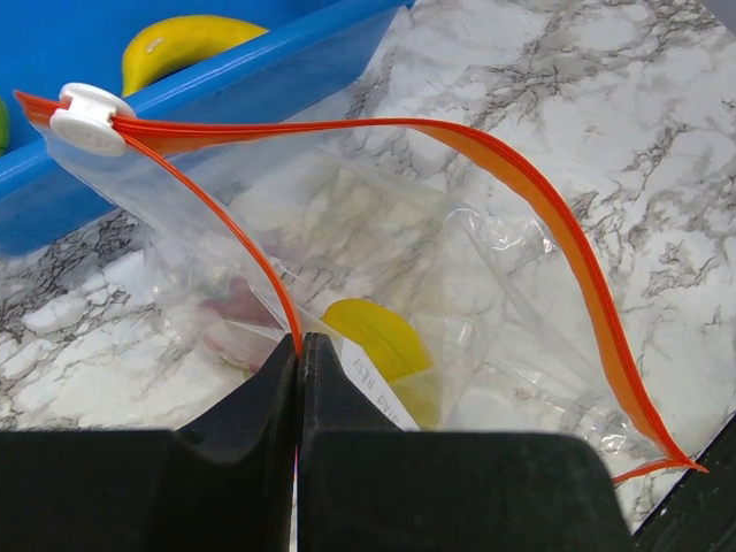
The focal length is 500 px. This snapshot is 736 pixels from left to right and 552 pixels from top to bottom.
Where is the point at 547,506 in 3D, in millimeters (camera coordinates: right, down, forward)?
(11, 14, 31)

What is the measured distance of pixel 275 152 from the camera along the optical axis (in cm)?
39.9

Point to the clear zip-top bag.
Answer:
[457,288]

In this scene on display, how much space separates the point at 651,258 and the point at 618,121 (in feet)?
0.462

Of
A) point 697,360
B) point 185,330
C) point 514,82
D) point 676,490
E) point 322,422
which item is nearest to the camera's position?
point 322,422

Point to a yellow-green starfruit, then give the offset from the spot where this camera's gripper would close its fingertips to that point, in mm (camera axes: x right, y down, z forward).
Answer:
(382, 339), offset (27, 18, 150)

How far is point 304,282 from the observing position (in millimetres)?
370

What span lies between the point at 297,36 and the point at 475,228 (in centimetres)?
21.2

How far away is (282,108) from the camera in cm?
38.8

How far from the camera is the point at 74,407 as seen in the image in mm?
305

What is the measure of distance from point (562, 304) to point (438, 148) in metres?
0.166

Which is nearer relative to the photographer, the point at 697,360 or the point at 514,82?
the point at 697,360

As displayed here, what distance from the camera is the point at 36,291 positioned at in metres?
0.321

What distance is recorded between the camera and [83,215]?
330 mm

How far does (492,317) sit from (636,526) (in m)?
0.179

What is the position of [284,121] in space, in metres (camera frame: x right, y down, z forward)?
(-0.070, -0.128, 0.410)

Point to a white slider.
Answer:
[92, 119]

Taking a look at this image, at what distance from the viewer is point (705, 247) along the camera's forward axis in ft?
1.550

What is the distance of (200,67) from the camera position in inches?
10.35

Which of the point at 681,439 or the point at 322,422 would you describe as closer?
the point at 322,422
